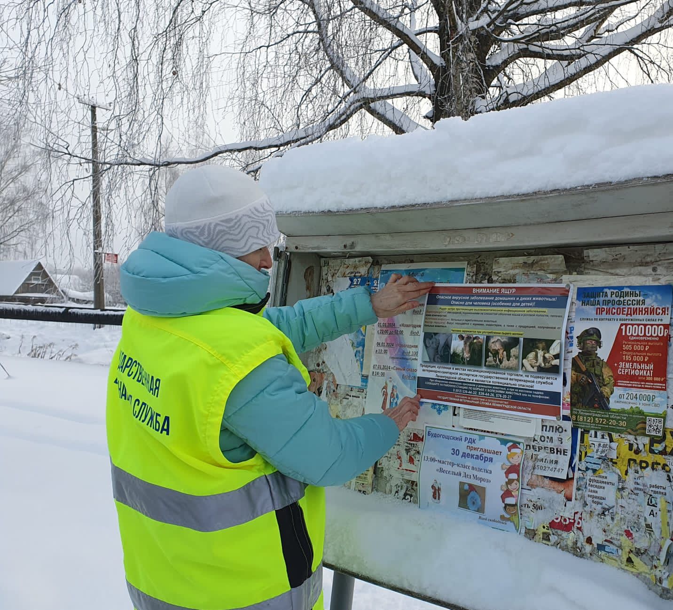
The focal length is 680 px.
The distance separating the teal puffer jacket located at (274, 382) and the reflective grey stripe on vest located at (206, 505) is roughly 28 cm.
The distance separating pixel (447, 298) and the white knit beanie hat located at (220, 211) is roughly 64 cm.
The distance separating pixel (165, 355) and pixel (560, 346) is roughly 88 cm.
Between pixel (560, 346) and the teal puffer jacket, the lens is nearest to the teal puffer jacket.
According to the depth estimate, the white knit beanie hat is 143 cm from the camera.
